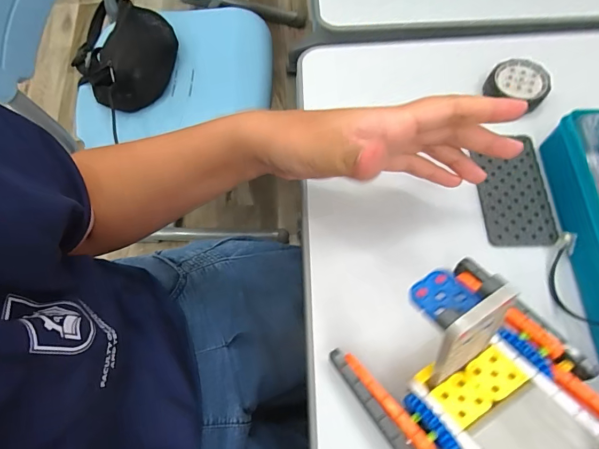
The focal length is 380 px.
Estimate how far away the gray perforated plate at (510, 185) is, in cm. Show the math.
Opposite edges: (516, 136), (544, 247)
Physical size ≈ 9.2 cm
Apparent size = √((544 − 516)² + (247 − 136)²) = 114 px
Depth = focal length × physical size / apparent size = 380 × 9.2 / 114 = 30.7 cm
